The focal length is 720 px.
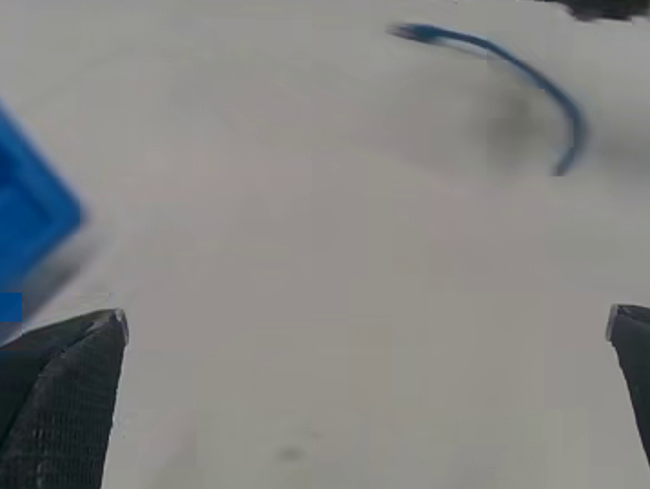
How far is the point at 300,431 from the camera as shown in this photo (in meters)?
0.215

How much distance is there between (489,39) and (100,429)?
1.471 feet

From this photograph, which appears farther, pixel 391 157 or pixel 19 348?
pixel 391 157

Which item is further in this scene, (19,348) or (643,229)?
(643,229)

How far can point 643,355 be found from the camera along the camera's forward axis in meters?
0.094

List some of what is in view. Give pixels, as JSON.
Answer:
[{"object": "blue cable", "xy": [572, 119]}]

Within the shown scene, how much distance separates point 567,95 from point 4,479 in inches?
16.30

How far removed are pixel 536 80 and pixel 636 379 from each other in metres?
0.370

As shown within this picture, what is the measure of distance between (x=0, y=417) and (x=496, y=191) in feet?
0.962

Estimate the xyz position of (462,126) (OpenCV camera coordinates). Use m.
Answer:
(0.073, -0.063, 0.386)

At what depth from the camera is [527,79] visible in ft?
1.440

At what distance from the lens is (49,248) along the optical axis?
9.45 inches

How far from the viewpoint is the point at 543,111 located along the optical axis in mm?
405

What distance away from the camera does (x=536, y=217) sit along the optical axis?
32.1 cm

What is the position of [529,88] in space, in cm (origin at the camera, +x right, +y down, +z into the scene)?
(12.1, -9.3, 43.0)

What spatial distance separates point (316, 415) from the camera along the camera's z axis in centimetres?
22.1

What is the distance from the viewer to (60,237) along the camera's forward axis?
9.61 inches
